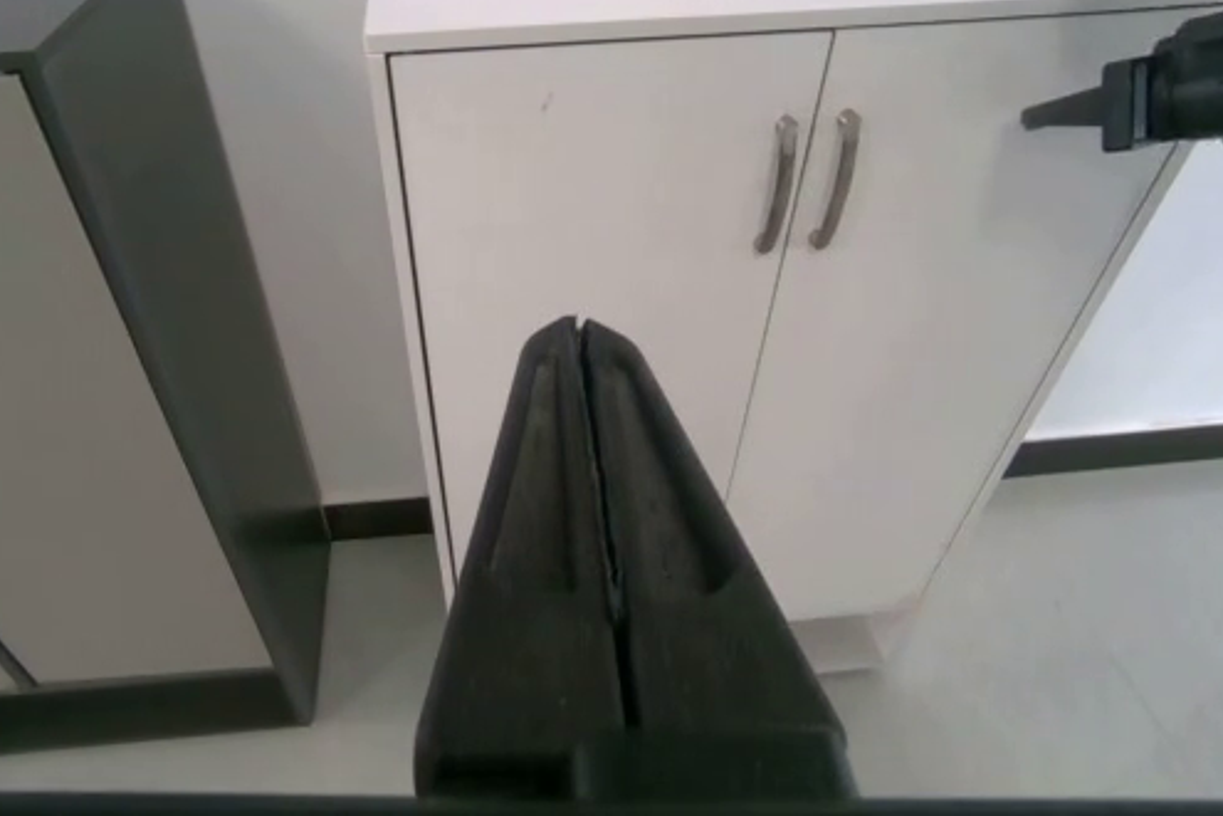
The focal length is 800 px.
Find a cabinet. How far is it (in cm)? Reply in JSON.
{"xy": [591, 199], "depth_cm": 53.4}
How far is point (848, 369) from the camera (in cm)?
66.1
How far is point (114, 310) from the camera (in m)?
0.56
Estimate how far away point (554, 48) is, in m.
0.47
